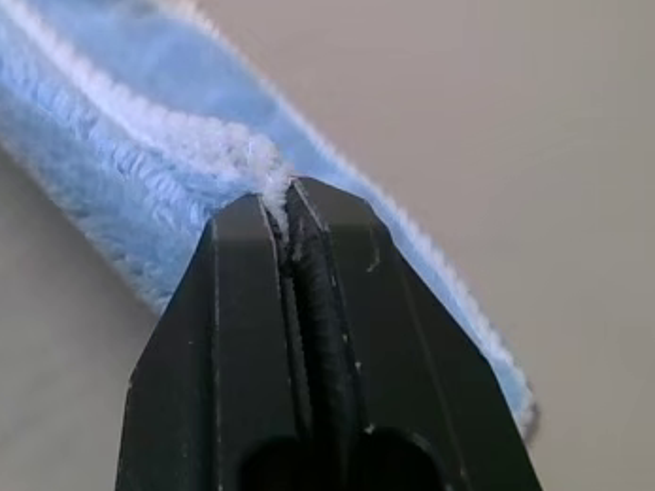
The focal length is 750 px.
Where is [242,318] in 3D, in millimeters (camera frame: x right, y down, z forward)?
(-8, 6, 68)

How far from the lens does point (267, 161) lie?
101mm

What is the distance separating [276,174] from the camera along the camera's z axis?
3.95 inches

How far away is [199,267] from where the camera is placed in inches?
2.97

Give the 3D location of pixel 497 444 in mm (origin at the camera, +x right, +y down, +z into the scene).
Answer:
(13, 16, 64)

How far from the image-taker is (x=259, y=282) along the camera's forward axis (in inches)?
2.83

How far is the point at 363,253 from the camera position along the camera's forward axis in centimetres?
7.6

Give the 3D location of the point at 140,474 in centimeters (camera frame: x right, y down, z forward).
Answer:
(-1.5, 1.8, 5.9)

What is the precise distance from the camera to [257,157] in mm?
101

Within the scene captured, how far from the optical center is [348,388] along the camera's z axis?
2.54 inches

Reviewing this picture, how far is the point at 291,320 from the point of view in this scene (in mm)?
72

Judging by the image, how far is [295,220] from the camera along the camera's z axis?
0.285 ft
